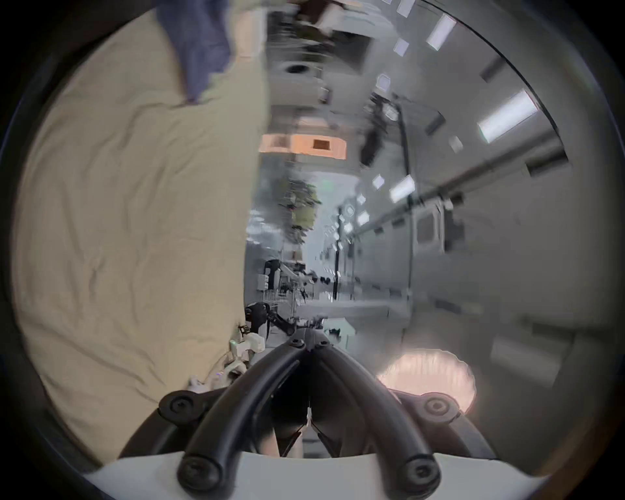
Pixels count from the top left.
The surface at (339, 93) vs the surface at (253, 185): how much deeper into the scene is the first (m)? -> 4.370
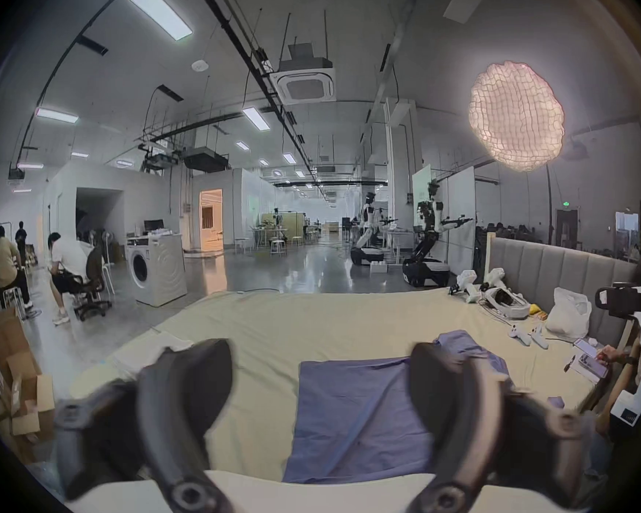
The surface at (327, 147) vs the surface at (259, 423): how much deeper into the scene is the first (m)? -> 7.311
